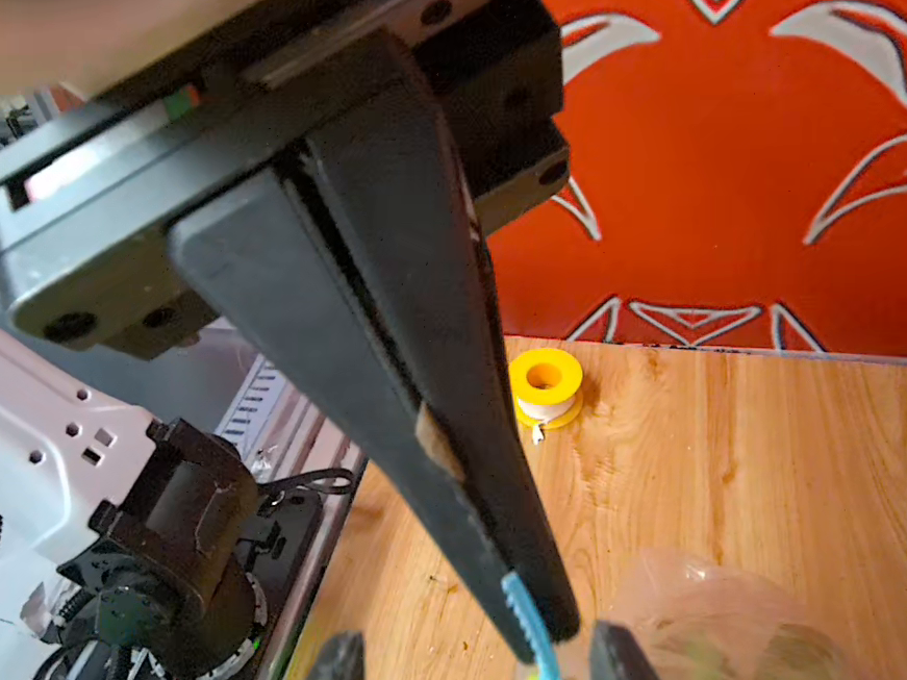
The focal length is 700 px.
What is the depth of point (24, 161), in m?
0.142
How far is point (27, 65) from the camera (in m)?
0.076
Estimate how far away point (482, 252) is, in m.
0.143
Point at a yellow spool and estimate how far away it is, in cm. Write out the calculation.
Location: (545, 375)
Edge pixels: (540, 349), (556, 428)
Size in pixels = sqrt((556 - 540)^2 + (428 - 349)^2) = 81 px
Physical size: about 5.9 cm
Distance = focal length * physical size / size in pixels = 700 * 5.9 / 81 = 51.0 cm
